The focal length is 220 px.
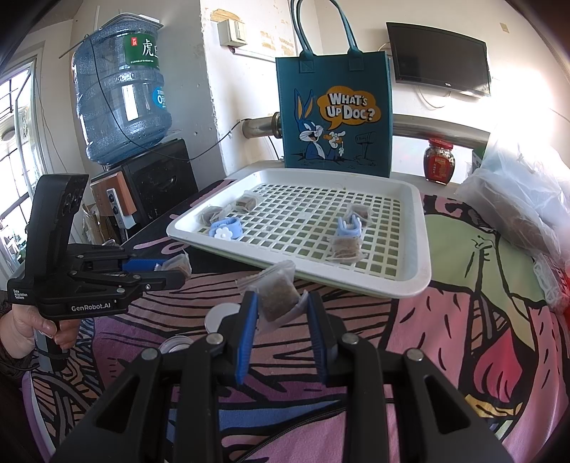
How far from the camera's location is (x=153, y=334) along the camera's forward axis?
0.566ft

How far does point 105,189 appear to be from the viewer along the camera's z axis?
15.57 inches

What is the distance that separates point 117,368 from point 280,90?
22.15 inches

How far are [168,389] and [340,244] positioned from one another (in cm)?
18.9

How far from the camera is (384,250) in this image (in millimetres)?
222

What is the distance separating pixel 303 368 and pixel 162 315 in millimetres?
150

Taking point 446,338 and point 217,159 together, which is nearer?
point 446,338

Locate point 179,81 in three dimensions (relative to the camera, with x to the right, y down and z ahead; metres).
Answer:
(-0.297, -0.459, 0.454)

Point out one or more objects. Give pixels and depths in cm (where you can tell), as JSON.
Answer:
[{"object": "water jug", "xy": [123, 96]}, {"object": "teal tote bag", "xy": [337, 110], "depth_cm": 41.1}]

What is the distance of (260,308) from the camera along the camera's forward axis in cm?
12.6

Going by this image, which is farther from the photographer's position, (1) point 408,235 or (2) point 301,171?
(2) point 301,171

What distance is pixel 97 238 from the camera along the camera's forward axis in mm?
783

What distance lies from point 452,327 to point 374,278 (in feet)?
0.30

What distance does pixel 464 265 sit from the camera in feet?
0.63

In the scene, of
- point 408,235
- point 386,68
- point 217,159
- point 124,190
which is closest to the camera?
point 408,235

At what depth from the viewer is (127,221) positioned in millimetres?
429

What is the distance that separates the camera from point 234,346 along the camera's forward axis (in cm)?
7.3

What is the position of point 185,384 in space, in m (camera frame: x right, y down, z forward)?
(-0.029, 0.044, 0.051)
